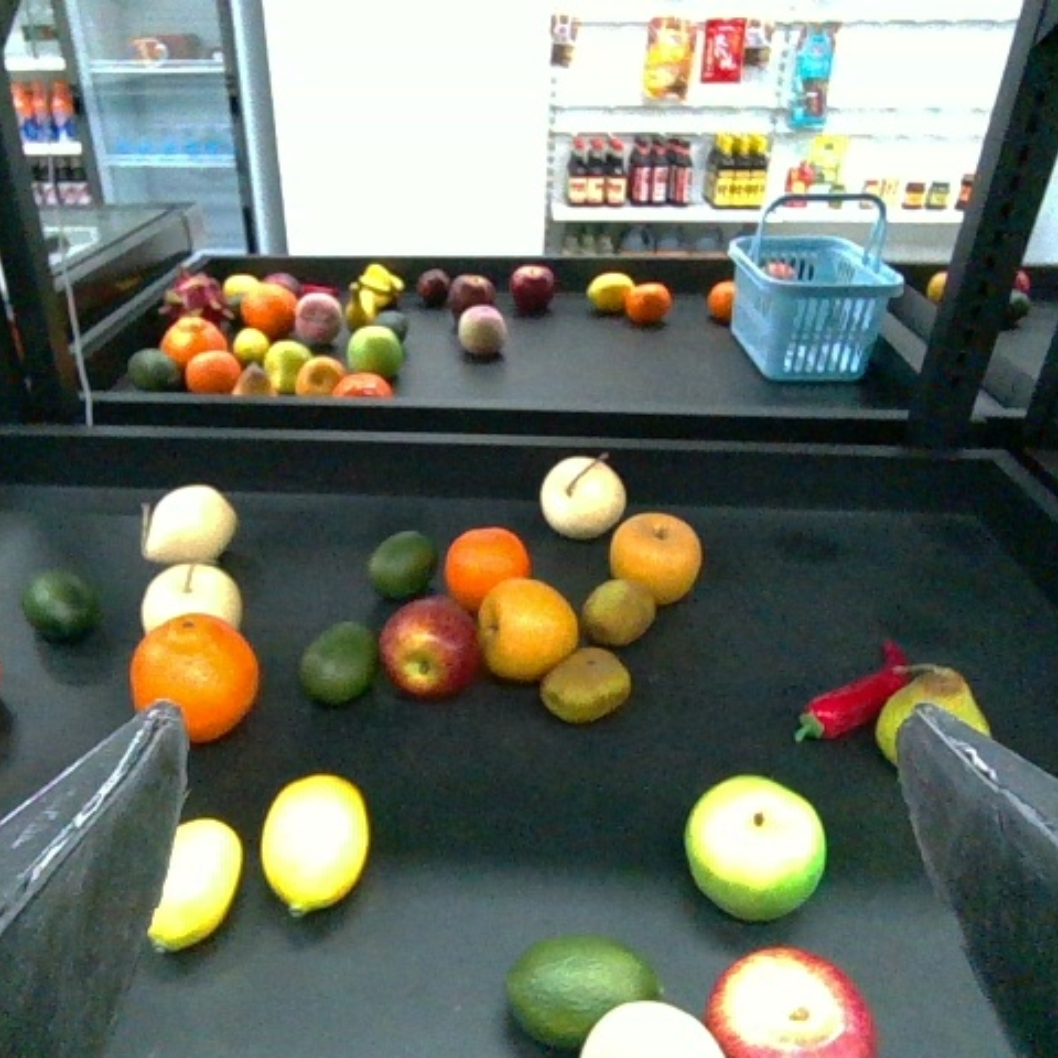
If someone blew on the lemon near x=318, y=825 from the side facing away from the middle of the photo, which way would it drift in the image, right or left?
a) right
b) left
a)
Which half of the photo would you search to find the orange near x=195, y=662, right or left?
a) left
b) right
a)
Along the camera's left-right direction, which way would the pear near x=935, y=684 have to move to get farther from the orange near x=195, y=662: right or left?
a) left
b) right
b)
Which way, left or right in the camera's view, would the lemon move if kicked on the side turned toward the chili near x=832, y=715?
a) left
b) right
a)
If you cut the picture in two and binned the half with the pear, which half, left or right, did you bin?
a) left
b) right
b)
